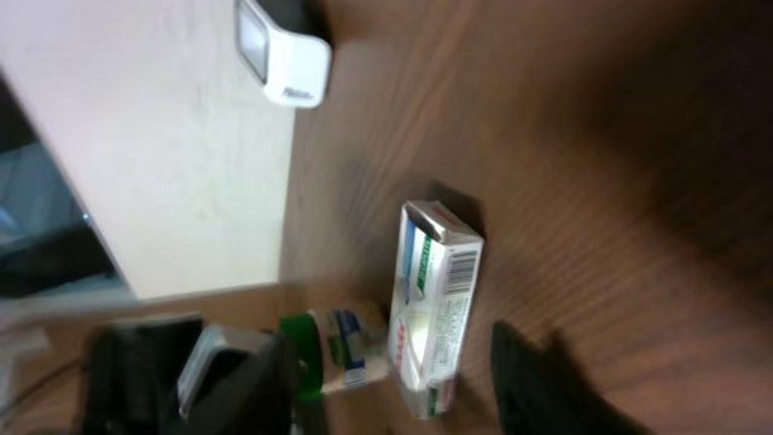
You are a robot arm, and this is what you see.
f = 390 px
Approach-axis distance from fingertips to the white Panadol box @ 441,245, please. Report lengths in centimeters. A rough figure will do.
The white Panadol box @ 441,245: 9 centimeters.
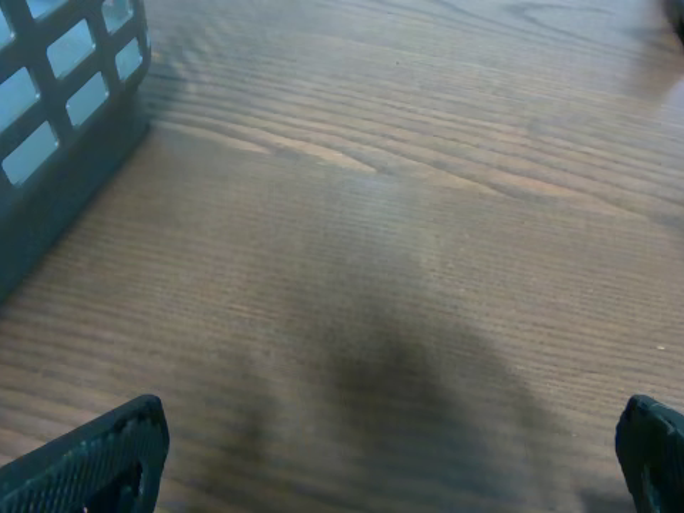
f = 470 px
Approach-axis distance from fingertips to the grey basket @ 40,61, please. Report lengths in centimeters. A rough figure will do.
The grey basket @ 40,61: 10 centimeters.
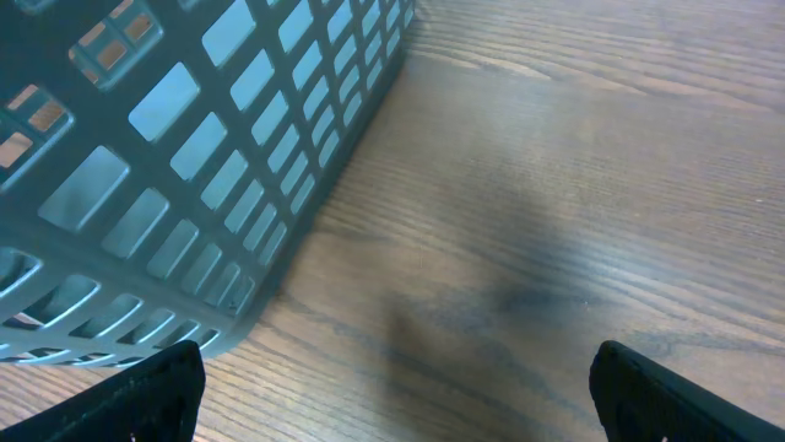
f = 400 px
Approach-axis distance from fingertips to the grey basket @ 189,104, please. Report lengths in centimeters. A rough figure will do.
The grey basket @ 189,104: 7 centimeters.
